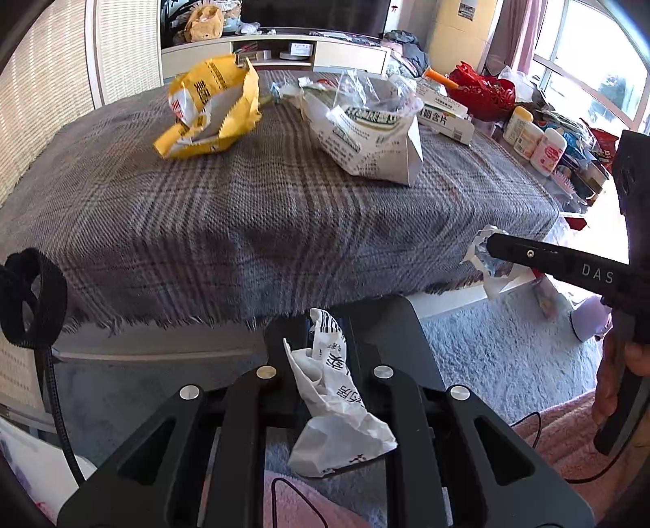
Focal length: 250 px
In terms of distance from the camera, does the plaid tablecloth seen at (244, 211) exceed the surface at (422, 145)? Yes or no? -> no
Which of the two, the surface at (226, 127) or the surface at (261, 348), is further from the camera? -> the surface at (261, 348)
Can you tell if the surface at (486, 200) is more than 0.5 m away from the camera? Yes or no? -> no
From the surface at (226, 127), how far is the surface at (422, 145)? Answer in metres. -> ~0.227 m
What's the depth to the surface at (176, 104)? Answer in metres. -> ~0.148 m
